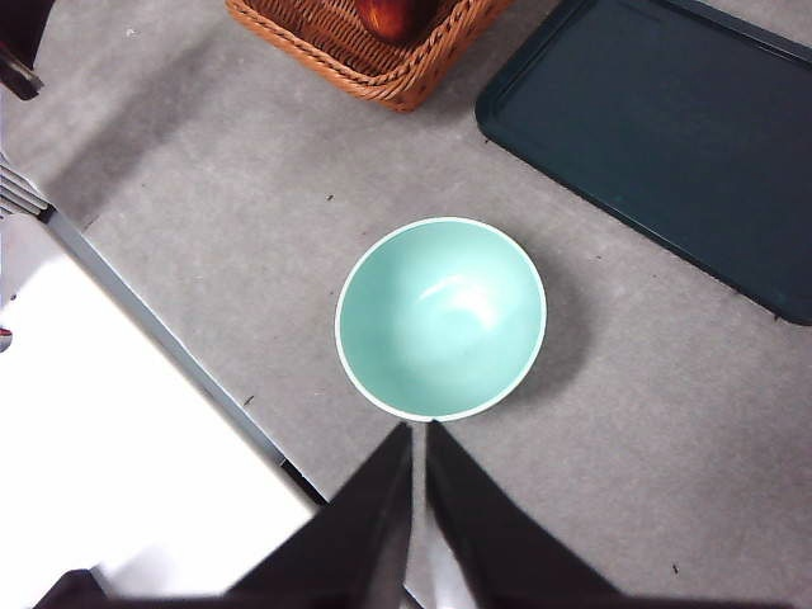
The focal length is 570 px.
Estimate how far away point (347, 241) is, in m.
0.41
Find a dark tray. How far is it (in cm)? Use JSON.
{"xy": [673, 140], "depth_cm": 37.3}
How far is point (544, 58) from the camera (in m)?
0.42
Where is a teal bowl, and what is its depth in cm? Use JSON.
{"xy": [442, 317], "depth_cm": 37.5}
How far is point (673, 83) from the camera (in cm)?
38.7
